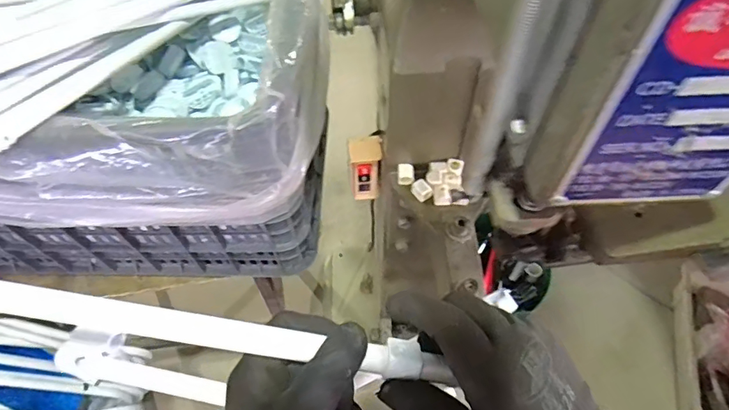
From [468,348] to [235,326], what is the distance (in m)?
0.129

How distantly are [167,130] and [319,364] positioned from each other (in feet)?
1.106

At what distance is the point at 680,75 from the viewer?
0.140 m

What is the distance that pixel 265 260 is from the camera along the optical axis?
79.8cm

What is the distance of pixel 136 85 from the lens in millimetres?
695

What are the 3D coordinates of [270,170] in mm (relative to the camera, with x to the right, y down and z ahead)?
(-110, -41, 557)

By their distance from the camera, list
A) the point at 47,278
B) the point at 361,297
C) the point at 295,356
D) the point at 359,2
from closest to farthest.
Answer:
the point at 295,356 < the point at 359,2 < the point at 47,278 < the point at 361,297

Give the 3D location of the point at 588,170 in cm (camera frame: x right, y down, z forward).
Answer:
(8.4, -1.3, 18.0)

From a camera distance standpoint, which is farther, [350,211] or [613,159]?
[350,211]

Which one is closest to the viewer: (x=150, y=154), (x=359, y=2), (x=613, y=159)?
(x=613, y=159)

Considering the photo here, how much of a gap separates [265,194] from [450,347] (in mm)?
397

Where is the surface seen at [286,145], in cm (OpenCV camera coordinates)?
(-9.3, -7.0, 56.7)

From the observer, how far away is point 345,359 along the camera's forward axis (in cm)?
24.6

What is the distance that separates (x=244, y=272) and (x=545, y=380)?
0.656 m

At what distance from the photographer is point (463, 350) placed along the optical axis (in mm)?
242

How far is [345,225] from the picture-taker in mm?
1798

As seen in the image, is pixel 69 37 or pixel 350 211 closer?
pixel 69 37

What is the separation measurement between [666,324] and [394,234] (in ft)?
3.572

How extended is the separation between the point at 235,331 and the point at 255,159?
0.297 metres

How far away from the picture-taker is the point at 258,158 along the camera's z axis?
20.98 inches

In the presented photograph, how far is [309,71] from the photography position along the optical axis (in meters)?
0.638

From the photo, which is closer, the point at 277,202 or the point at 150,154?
the point at 150,154

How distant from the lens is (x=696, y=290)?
1.628 metres
